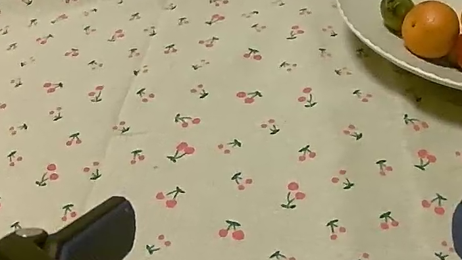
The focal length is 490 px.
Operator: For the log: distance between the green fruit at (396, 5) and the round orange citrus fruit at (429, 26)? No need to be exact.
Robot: 4 centimetres
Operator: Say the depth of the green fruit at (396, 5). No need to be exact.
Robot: 36 centimetres
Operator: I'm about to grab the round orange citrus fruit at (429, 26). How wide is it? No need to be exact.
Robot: 4 centimetres
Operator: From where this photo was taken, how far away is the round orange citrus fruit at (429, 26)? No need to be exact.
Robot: 33 centimetres
